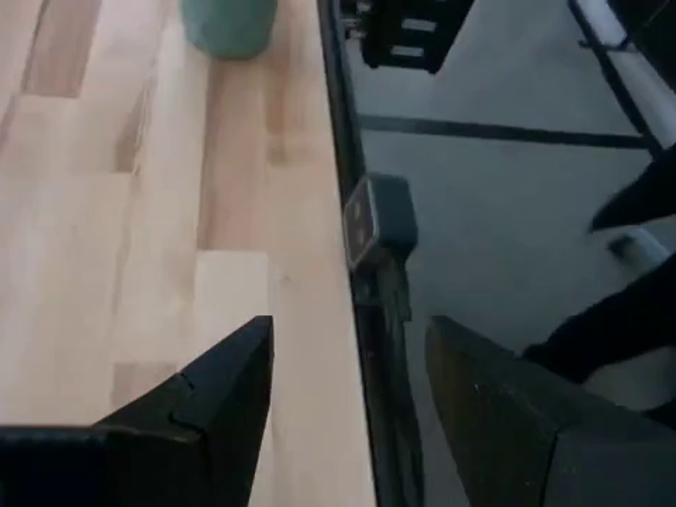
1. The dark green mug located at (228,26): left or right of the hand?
left
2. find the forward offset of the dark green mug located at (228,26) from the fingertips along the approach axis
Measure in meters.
0.282 m
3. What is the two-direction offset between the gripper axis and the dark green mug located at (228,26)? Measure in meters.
left by 0.075 m and up by 0.103 m
